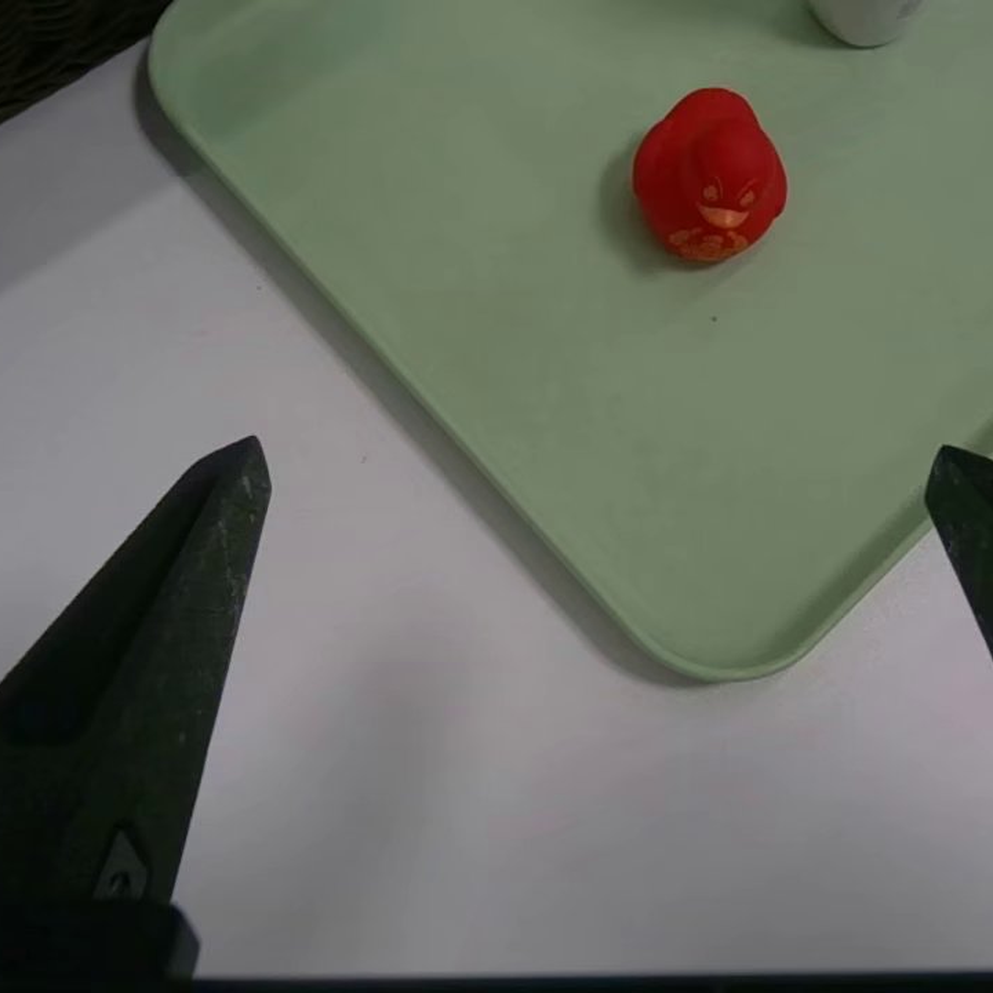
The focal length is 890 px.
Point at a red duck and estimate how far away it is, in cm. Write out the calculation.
Pixel: (708, 177)
Edges: (666, 114), (748, 246)
Span in the image = sqrt((748 - 666)^2 + (246 - 114)^2) = 155 px
True span: about 4.6 cm
Distance = focal length * true span / span in the image = 890 * 4.6 / 155 = 26.4 cm
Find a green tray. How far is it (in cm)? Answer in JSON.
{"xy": [893, 357], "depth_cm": 27.4}
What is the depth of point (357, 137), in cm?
27.8
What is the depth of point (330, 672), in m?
0.235
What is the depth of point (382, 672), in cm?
23.6
